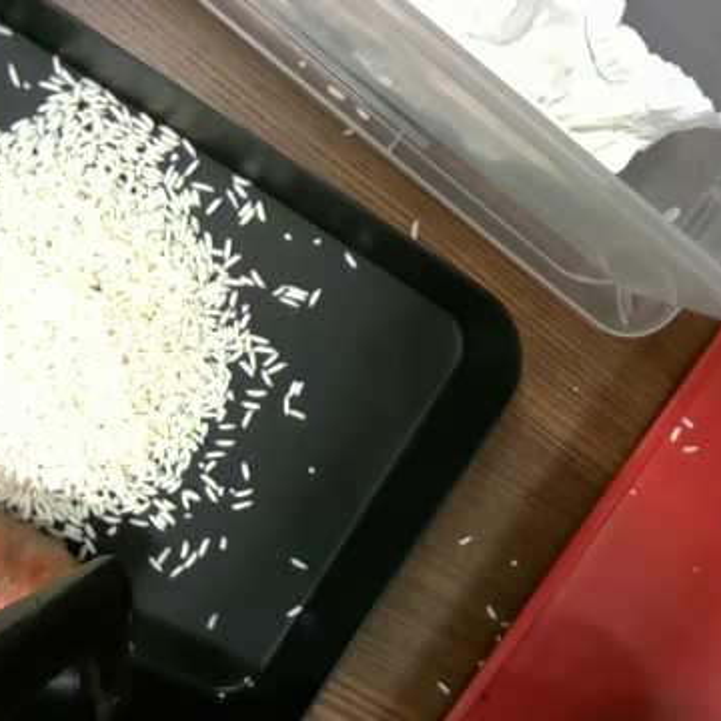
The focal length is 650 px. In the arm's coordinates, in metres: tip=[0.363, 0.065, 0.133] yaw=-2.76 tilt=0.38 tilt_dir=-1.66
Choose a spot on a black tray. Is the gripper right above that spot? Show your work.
Black tray: pixel (401, 349)
Going straight down, the gripper lands at: (381, 409)
Offset right in the picture ≈ 0.007 m
Offset up in the picture ≈ 0.022 m
Picture right, in the arm's axes = (cos(yaw), sin(yaw)) = (cos(-2.76), sin(-2.76)) = (-0.928, -0.372)
Picture up, in the arm's axes = (-sin(yaw), cos(yaw)) = (0.372, -0.928)
Move = offset right × picture right + offset up × picture up = 0.007 × (-0.928, -0.372) + 0.022 × (0.372, -0.928) = (0.002, -0.023) m
New position = tip + move = (0.363, 0.065) + (0.002, -0.023) = (0.365, 0.042) m
Length of the move = √(0.002² + (-0.023)²) = 0.023 m
Lined up (within 0.02 m)? 0.023 ≥ 0.02, so no
